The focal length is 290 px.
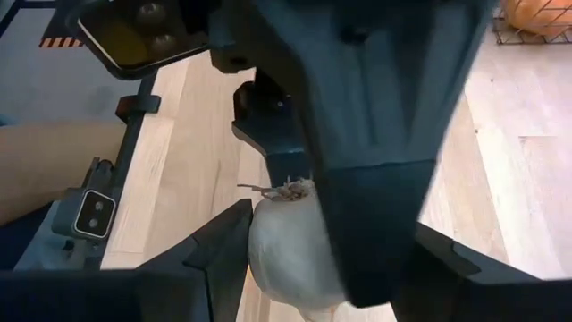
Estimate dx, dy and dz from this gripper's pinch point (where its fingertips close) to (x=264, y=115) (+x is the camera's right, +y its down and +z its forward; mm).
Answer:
(-23, -43, 43)

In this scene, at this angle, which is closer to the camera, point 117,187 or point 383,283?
point 383,283

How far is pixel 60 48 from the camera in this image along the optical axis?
1.622 meters

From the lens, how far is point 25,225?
0.639m

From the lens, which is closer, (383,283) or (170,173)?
(383,283)

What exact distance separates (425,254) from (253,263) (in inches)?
1.95

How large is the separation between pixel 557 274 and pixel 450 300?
12.52 inches

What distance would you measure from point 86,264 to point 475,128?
0.467 metres

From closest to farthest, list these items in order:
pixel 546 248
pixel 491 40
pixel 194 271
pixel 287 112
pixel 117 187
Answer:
pixel 194 271 < pixel 287 112 < pixel 546 248 < pixel 117 187 < pixel 491 40

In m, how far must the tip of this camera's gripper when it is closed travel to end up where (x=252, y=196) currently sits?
0.226

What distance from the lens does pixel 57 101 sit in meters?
1.461

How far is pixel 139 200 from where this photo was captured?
1.095ft

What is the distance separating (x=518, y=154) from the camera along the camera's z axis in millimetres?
329

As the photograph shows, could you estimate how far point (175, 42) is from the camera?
0.124 meters

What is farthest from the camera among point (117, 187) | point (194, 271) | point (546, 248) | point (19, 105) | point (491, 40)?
point (19, 105)

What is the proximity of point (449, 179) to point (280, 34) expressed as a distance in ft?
1.061

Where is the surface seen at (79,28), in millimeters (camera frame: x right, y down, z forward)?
(-73, -47, 100)

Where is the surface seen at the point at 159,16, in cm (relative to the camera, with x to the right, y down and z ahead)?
(-4.9, -5.5, 10.8)

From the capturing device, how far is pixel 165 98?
393mm

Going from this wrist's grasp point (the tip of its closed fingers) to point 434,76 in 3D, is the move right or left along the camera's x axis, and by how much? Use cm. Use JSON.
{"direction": "right", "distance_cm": 1.9}

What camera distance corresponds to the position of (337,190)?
6.4 cm

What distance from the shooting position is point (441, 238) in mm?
77

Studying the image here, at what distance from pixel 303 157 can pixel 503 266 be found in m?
0.096

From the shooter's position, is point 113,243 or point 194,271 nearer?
point 194,271

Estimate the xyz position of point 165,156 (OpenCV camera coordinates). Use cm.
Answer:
(-15.2, -0.8, 35.7)

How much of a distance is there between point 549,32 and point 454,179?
0.247 m

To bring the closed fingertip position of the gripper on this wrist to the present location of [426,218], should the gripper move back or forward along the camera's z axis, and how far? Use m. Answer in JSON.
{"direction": "forward", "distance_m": 0.196}
